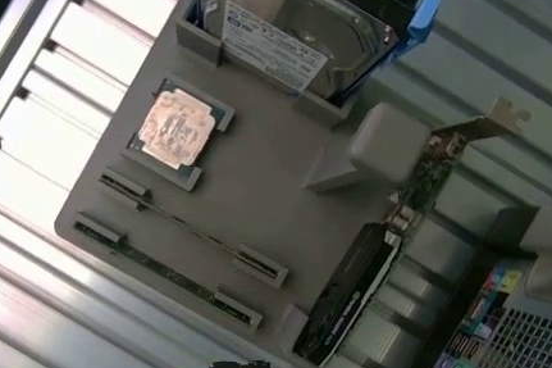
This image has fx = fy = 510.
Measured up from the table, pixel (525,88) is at 0.0 in.
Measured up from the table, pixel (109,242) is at 1.1 in.
